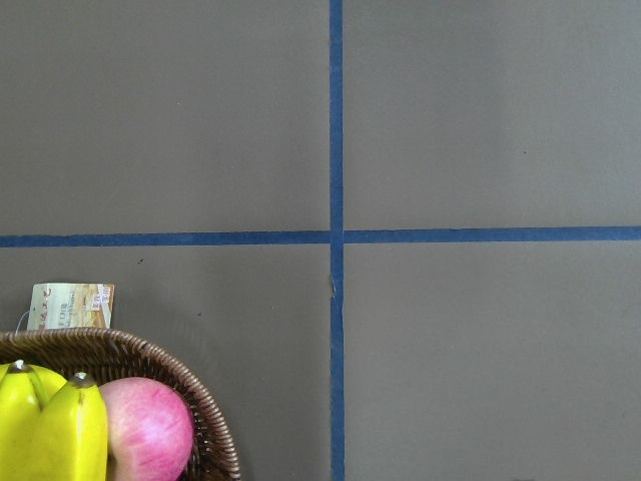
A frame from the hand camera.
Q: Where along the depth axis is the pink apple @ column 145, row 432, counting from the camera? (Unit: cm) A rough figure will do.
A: 29cm.
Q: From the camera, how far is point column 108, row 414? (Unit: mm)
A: 289mm.
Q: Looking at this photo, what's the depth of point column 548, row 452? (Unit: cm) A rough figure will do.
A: 34cm.
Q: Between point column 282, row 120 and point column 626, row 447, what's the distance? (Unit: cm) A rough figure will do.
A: 35cm.
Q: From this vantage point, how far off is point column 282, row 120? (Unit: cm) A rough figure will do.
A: 37cm.
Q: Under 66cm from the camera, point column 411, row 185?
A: Yes.
